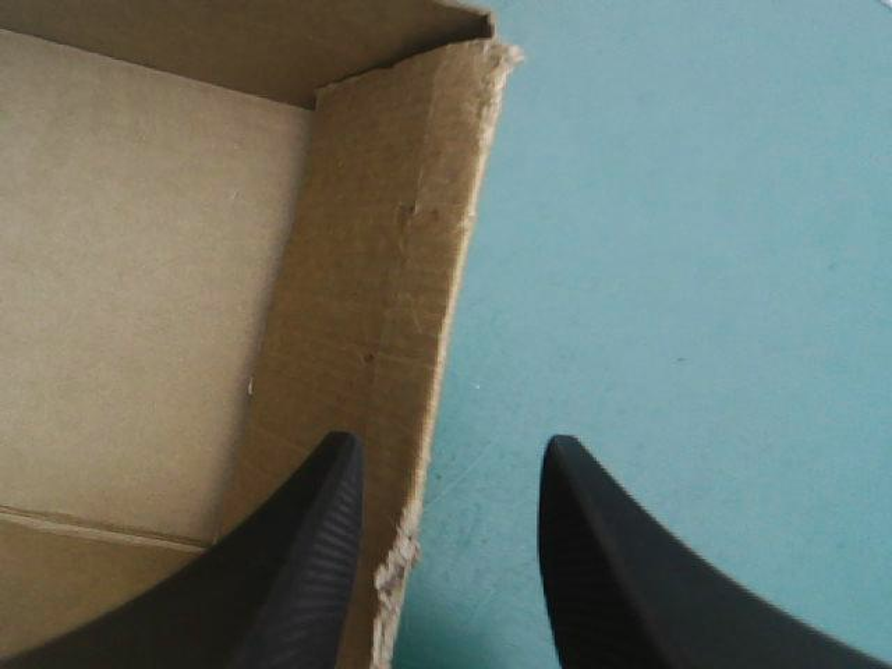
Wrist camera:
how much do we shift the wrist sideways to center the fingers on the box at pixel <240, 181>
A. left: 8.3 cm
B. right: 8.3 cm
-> A
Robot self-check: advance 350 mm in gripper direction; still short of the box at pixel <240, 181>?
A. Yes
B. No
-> B
